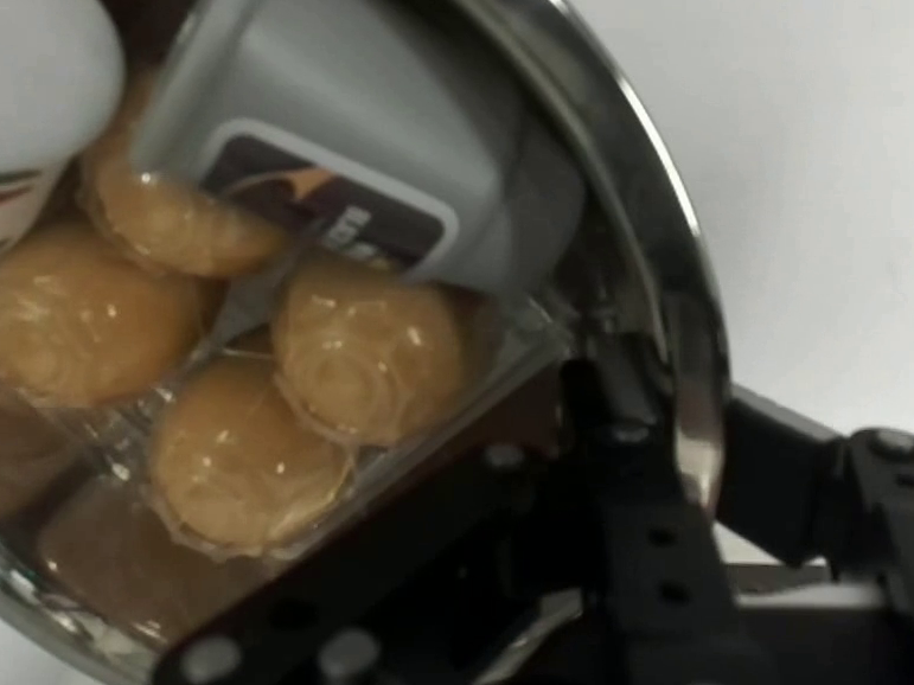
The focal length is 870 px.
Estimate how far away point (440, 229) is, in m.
0.15
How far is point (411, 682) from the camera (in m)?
0.10
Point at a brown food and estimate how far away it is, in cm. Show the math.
Location: (90, 325)
Edges: (48, 402), (121, 257)
Span in pixels = √((121 - 48)² + (402 - 257)²) = 162 px
Physical span ≈ 3.6 cm
Depth = focal length × physical span / span in pixels = 870 × 3.6 / 162 = 19.3 cm
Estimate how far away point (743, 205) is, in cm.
32.3
